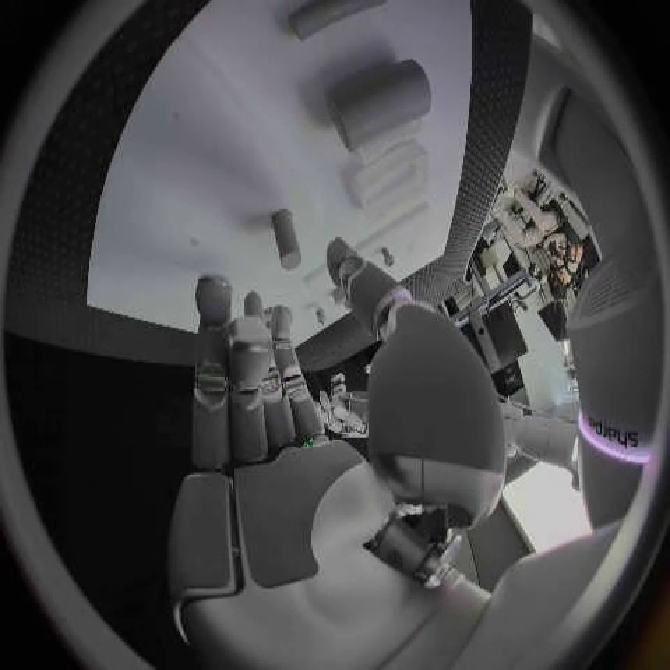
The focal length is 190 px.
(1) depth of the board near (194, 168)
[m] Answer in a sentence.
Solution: It's 0.086 metres away.
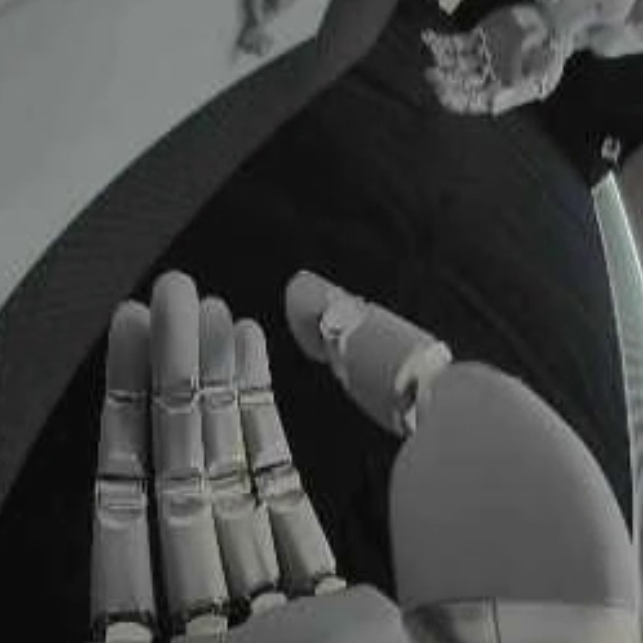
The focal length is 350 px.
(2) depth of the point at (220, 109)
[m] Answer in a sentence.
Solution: It's 0.260 metres away.
